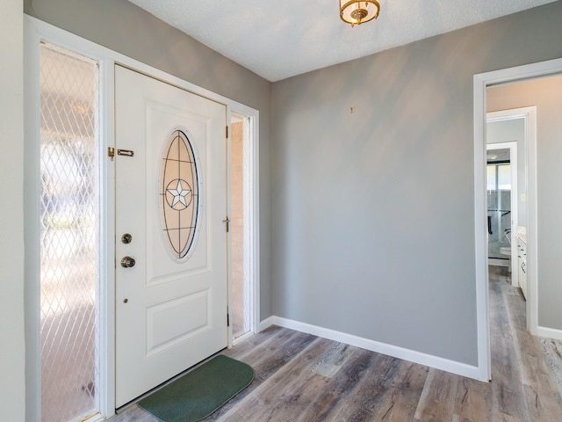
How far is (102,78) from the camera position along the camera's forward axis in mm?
1793

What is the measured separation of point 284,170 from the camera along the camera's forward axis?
316 centimetres

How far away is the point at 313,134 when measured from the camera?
2953 mm

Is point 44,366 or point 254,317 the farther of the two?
point 254,317

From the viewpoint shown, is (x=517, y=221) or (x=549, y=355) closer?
(x=549, y=355)

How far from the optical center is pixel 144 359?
2.01 m

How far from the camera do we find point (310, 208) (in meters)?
2.99

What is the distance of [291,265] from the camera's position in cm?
312

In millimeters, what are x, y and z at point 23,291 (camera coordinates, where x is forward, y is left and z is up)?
(1365, 1221, -381)

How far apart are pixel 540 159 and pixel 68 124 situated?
13.2ft

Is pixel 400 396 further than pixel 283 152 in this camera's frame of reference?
No

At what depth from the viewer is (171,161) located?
2201mm

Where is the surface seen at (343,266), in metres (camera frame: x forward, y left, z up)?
(2.79, -0.61, -0.54)

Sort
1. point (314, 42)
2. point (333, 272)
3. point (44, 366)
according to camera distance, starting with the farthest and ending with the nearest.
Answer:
point (333, 272) > point (314, 42) > point (44, 366)

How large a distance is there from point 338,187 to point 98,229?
2008 mm

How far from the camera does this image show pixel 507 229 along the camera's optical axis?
612 centimetres

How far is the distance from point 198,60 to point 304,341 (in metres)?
2.73

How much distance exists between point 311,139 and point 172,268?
181 centimetres

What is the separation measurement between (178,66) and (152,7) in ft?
1.28

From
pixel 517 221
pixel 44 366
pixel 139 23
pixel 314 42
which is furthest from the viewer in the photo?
pixel 517 221

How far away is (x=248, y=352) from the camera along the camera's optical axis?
263 cm

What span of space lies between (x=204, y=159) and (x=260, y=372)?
1799 millimetres

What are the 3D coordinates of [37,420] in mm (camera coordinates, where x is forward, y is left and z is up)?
(1515, 1280, -1100)
